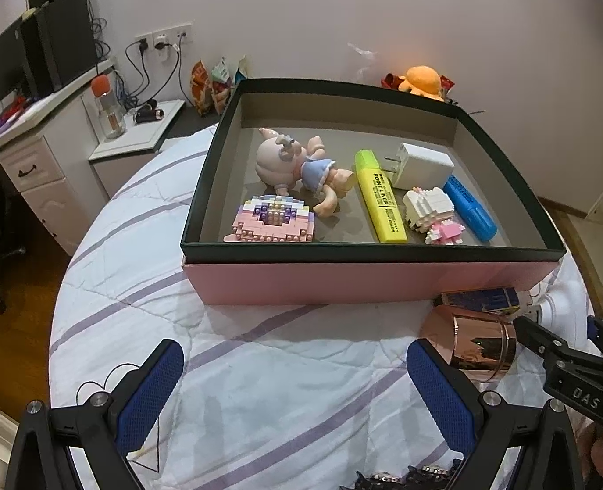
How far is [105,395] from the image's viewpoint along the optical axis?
0.058m

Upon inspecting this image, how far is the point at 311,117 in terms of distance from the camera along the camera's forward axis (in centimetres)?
29.5

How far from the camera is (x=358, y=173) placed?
23.3cm

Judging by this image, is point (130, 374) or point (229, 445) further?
point (229, 445)

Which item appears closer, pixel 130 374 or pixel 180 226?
pixel 130 374

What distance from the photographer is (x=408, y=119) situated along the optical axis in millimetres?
296

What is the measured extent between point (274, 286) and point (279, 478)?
10.8 cm

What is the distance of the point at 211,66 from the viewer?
881 mm

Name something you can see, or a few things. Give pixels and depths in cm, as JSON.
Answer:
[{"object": "blue highlighter", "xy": [470, 209], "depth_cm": 21.3}, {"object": "white charger", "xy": [424, 166], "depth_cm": 21.0}, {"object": "pink brick model", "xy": [271, 223], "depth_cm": 17.0}, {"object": "rose-gold cup", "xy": [475, 348], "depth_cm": 11.6}, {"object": "doll", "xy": [295, 168], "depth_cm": 19.1}, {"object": "yellow highlighter", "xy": [378, 196], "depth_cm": 20.9}]

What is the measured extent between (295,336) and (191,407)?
74mm

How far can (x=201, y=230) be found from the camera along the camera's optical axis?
0.148 metres

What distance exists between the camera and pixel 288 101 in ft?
0.918

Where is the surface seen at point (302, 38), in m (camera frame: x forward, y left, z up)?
(0.821, -0.011, 0.801)

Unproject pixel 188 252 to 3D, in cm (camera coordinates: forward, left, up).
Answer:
(12.3, 5.4, -0.3)

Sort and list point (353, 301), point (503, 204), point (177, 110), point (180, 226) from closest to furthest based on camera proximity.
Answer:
point (353, 301) → point (180, 226) → point (503, 204) → point (177, 110)

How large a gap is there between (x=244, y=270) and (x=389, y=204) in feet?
0.428

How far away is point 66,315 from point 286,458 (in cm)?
18.2

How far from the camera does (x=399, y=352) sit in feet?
0.497
